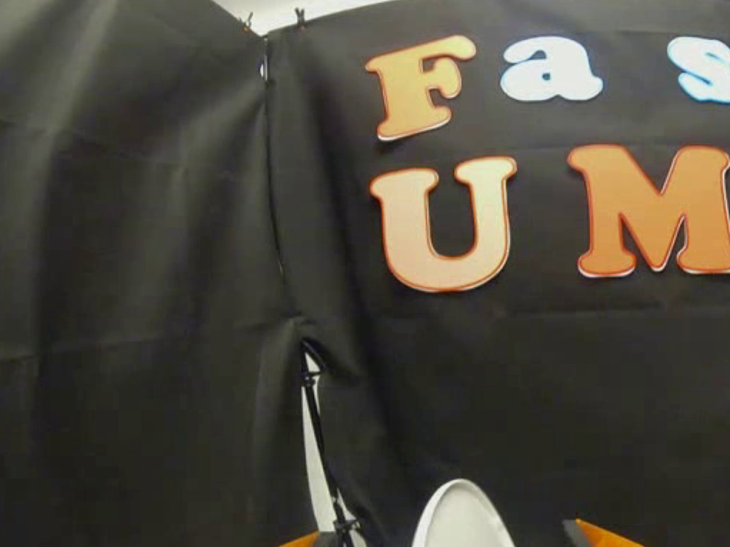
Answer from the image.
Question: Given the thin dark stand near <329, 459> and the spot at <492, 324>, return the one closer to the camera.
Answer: the spot at <492, 324>

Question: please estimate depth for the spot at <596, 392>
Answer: approximately 94.5 cm

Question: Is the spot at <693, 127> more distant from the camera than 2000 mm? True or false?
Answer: false

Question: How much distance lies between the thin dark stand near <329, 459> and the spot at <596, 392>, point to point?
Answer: approximately 81.8 cm

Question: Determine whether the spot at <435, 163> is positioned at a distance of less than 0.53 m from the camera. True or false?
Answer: false

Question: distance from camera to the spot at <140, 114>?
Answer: approximately 84.3 cm

